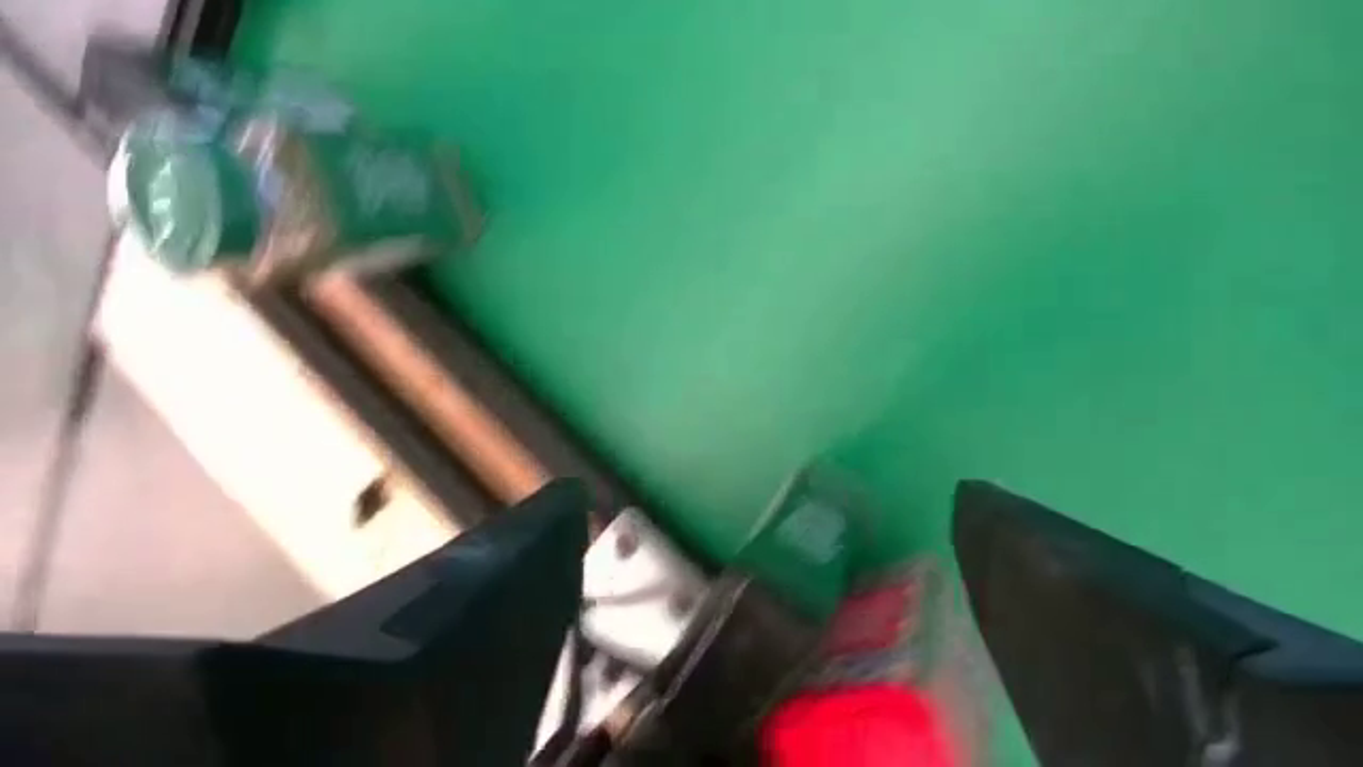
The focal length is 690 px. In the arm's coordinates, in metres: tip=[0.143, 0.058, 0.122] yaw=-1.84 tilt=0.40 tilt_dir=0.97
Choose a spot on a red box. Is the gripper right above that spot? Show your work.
Red box: at (855, 704)
Going straight down, the gripper lands at: (877, 357)
Gap right in the image ≈ 0.010 m (as if seen from straight overhead; perspective puts the point's pixel left of the landing spot)
Gap up in the image ≈ -0.078 m
Image right, in the arm's axes = (cos(yaw), sin(yaw)) = (cos(-1.84), sin(-1.84)) = (-0.266, -0.964)
Image up, in the arm's axes = (-sin(yaw), cos(yaw)) = (0.964, -0.266)
Move = gap right * image right + gap up * image up = 0.010 * (-0.266, -0.964) + (-0.078) * (0.964, -0.266) = (-0.078, 0.011) m
New position = tip + move = (0.143, 0.058) + (-0.078, 0.011) = (0.065, 0.069) m
Distance to move = sqrt((-0.078)^2 + 0.011^2) = 0.079 m
Lined up (within 0.02 m)? 0.079 >= 0.02, so no
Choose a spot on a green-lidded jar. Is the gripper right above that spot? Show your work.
Green-lidded jar: at (184, 190)
Going straight down, the gripper lands at: (877, 357)
Gap right in the image ≈ -0.183 m
Gap up in the image ≈ 0.056 m
Image right, in the arm's axes = (cos(yaw), sin(yaw)) = (cos(-1.84), sin(-1.84)) = (-0.266, -0.964)
Image up, in the arm's axes = (-sin(yaw), cos(yaw)) = (0.964, -0.266)
Move = gap right * image right + gap up * image up = -0.183 * (-0.266, -0.964) + 0.056 * (0.964, -0.266) = (0.103, 0.162) m
New position = tip + move = (0.143, 0.058) + (0.103, 0.162) = (0.246, 0.220) m
Distance to move = sqrt(0.103^2 + 0.162^2) = 0.192 m
Lined up (within 0.02 m)? 0.192 >= 0.02, so no
